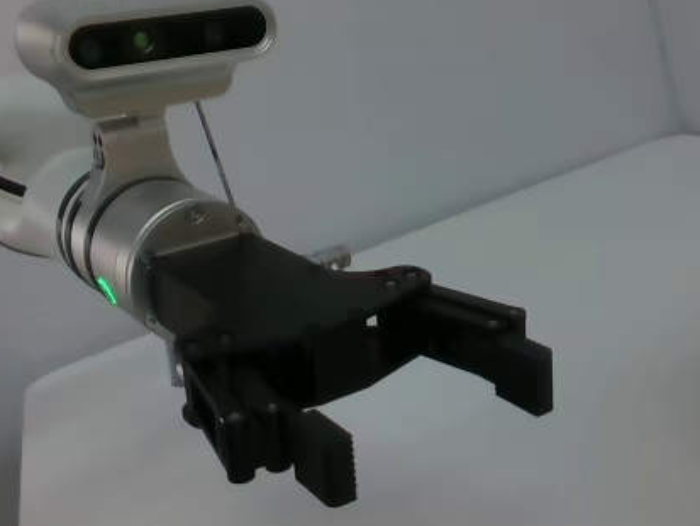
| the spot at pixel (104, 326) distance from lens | 83.1 centimeters |
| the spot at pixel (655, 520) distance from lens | 41.5 centimeters |
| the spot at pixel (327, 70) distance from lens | 84.4 centimeters |
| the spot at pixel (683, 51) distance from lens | 87.3 centimeters |
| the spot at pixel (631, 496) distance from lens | 43.5 centimeters |
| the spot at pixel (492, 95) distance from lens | 88.4 centimeters |
